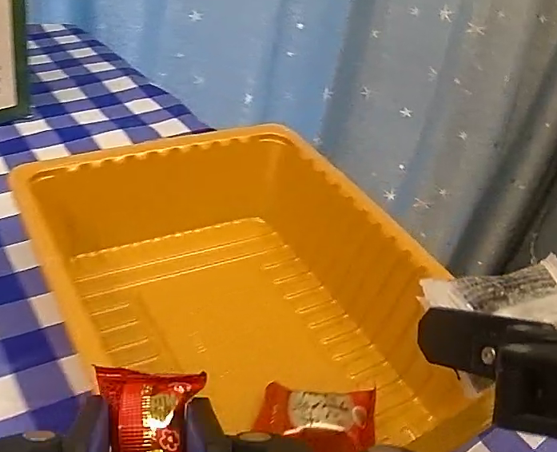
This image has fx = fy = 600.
Operator: Depth check: which is nearer the camera, the orange tray at pixel (367, 219) or the point at (521, 247)? Write "n/a" for anything that's not in the picture.
Robot: orange tray at pixel (367, 219)
Operator: Where along the depth axis is the point at (229, 97), counting from the camera? Answer in cm. No need to be exact.
Robot: 97
Operator: Need the farther of the point at (349, 36) and the red candy packet at pixel (149, 446) from the camera. Write "n/a" for anything that's not in the picture.
Robot: point at (349, 36)
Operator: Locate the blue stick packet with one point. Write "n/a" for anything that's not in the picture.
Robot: n/a
Operator: How much distance lies between the point at (220, 389) and the point at (456, 67), point to point? Answer in cm. No need to be exact.
Robot: 88
